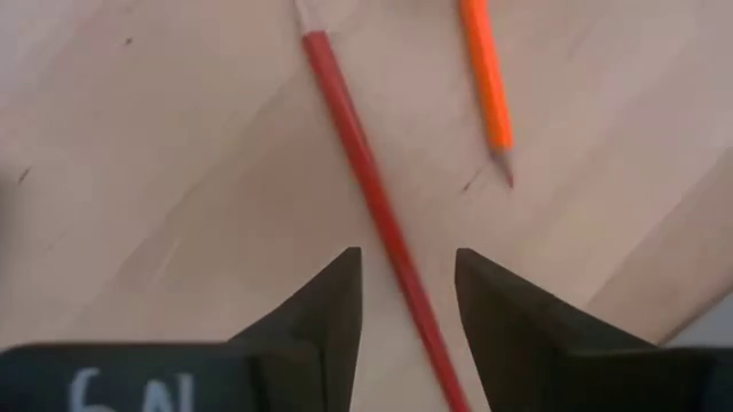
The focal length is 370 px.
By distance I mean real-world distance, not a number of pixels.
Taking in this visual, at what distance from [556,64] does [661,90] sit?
47 mm

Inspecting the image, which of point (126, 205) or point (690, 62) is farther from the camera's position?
point (690, 62)

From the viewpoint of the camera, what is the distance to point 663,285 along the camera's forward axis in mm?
159

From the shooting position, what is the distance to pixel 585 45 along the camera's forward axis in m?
0.126

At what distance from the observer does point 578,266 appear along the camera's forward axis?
147mm

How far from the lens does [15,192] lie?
10.1 cm

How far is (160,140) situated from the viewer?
4.17 inches

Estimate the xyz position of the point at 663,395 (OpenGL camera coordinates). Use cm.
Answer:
(3.0, -1.9, -3.7)

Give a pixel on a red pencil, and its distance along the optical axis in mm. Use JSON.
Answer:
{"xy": [367, 189], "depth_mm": 121}

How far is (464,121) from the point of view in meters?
0.124

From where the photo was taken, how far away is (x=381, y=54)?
0.372 ft

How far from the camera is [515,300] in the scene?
6.9 cm

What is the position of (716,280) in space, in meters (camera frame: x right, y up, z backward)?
(0.156, -0.034, -0.163)

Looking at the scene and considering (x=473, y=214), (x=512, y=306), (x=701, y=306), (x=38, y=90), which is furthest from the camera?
(x=701, y=306)

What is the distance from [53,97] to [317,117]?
0.232ft

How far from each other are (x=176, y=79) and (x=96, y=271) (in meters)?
0.062

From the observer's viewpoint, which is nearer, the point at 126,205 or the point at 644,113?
the point at 126,205

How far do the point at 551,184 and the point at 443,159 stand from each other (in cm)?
4.4
